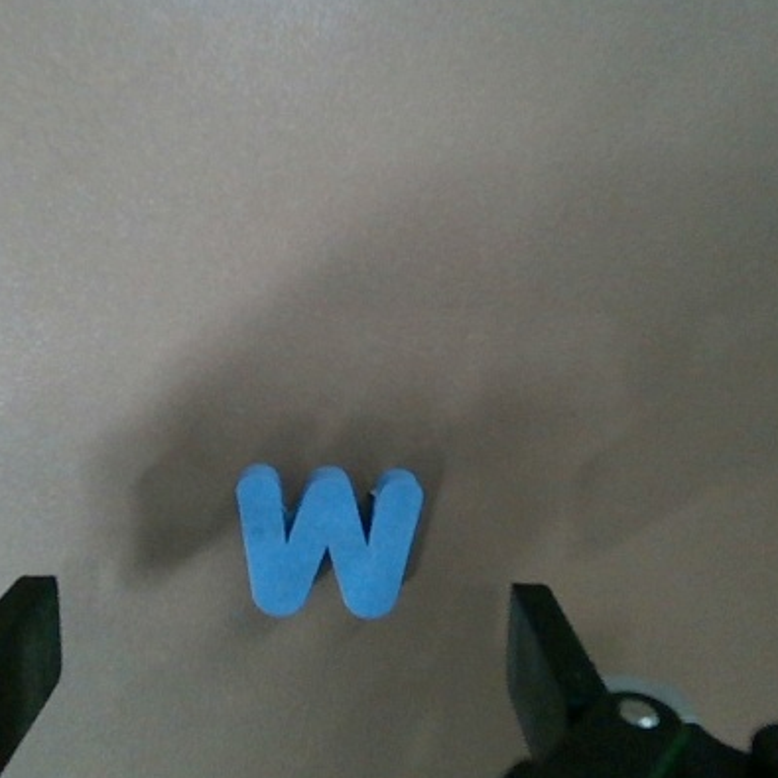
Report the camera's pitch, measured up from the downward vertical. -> 15 degrees
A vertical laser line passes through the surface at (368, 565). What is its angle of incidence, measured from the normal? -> 2 degrees
